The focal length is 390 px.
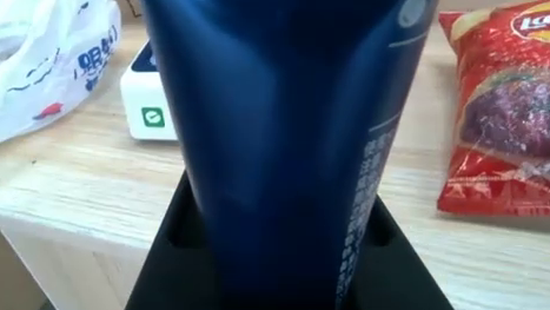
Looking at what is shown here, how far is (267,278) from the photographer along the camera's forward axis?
65 millimetres

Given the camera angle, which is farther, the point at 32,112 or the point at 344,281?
the point at 32,112

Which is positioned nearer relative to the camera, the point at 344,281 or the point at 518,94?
the point at 344,281

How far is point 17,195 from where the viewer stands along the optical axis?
27.1cm

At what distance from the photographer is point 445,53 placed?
1.288 ft

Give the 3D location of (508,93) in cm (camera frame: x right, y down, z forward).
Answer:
(13.2, -3.5, 23.1)

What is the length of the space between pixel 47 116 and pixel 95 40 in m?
0.091

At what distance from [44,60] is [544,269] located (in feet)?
1.245

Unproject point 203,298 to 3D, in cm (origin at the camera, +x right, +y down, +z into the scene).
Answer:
(-1.3, 2.6, 7.0)

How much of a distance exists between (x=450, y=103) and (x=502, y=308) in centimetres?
17.7

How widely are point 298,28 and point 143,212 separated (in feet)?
0.770

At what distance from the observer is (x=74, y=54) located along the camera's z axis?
344mm

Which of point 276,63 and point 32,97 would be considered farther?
point 32,97

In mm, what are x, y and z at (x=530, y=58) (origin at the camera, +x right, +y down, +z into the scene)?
(152, -58, 244)

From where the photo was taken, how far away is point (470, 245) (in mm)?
216

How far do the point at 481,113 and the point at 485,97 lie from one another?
0.043 ft

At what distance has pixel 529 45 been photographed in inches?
10.01

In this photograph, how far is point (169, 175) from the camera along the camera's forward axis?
0.277 m

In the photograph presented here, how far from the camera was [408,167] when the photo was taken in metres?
0.265

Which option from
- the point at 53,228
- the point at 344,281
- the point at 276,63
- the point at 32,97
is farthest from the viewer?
the point at 32,97

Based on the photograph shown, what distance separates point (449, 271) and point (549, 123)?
92 mm

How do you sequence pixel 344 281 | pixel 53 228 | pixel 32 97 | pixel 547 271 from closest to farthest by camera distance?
pixel 344 281, pixel 547 271, pixel 53 228, pixel 32 97

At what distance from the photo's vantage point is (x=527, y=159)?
20.8 centimetres
